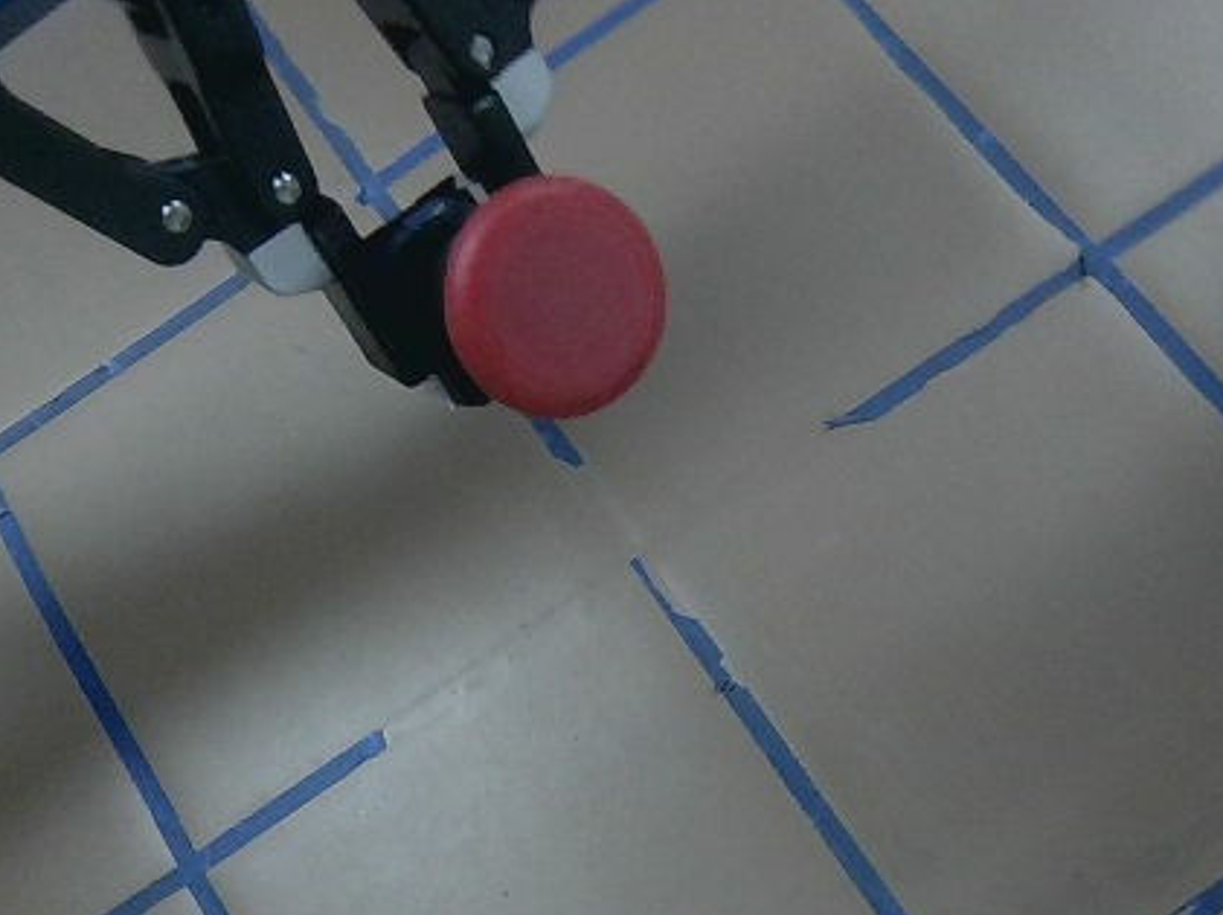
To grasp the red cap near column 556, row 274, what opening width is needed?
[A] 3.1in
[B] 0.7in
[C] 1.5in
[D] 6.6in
C
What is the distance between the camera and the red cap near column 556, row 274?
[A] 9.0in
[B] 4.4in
A
